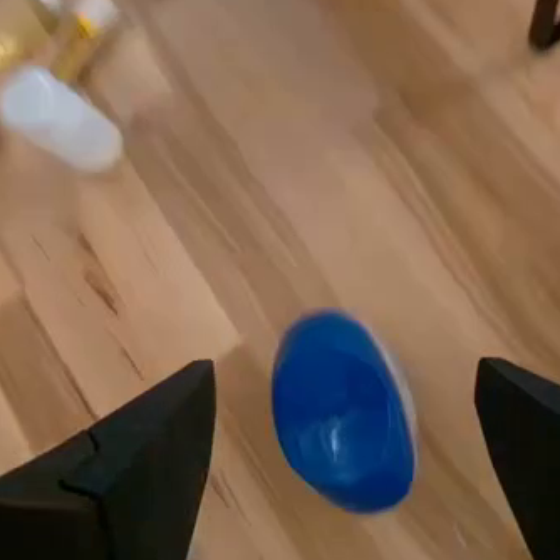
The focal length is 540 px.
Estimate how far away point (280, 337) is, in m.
0.270
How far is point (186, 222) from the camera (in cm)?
29.1
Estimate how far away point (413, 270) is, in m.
0.261
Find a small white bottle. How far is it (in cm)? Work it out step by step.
Position in the image: (44, 111)
Opposite edges: (4, 82), (113, 163)
Apparent span = √((113 - 4)² + (163 - 82)²) = 136 px
True span ≈ 6.6 cm
Distance from the camera = focal length · true span / apparent span = 540 · 6.6 / 136 = 26.2 cm
